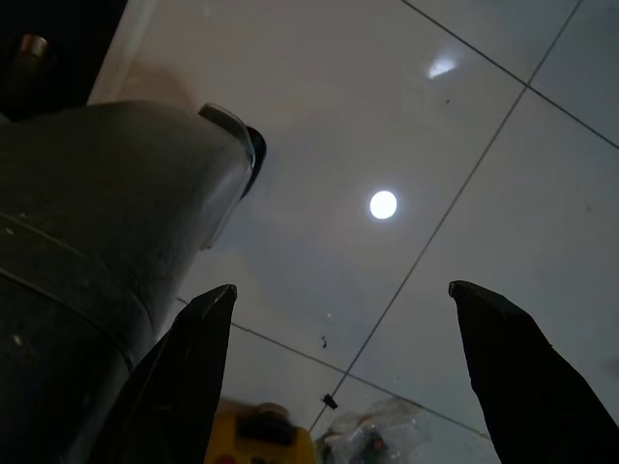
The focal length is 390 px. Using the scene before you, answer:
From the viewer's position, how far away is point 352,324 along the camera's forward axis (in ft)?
2.22

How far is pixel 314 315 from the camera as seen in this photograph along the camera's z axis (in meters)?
0.67

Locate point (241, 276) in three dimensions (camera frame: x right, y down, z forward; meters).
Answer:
(-0.112, 0.081, 0.640)

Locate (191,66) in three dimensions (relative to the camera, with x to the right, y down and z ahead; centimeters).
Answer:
(-16.7, -22.7, 54.9)

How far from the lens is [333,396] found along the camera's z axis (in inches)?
27.75

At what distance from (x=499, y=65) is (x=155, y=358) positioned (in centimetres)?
66.9

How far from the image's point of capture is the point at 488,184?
2.087 feet

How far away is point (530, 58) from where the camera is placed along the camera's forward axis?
596 millimetres

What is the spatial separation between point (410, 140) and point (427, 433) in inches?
21.14

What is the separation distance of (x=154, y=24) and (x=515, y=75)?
0.54m

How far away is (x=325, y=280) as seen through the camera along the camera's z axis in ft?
2.15

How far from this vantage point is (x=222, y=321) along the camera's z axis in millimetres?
97

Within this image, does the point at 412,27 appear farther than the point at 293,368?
No

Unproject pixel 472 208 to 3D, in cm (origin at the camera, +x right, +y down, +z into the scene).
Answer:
(26.8, -3.2, 64.4)

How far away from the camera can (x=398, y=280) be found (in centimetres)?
66.6

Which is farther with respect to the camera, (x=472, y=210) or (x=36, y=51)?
(x=472, y=210)

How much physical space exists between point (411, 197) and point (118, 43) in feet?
1.58

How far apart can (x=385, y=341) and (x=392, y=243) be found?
180 millimetres

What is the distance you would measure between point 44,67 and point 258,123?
0.30 meters

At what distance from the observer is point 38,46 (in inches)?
20.71

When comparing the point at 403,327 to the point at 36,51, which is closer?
the point at 36,51
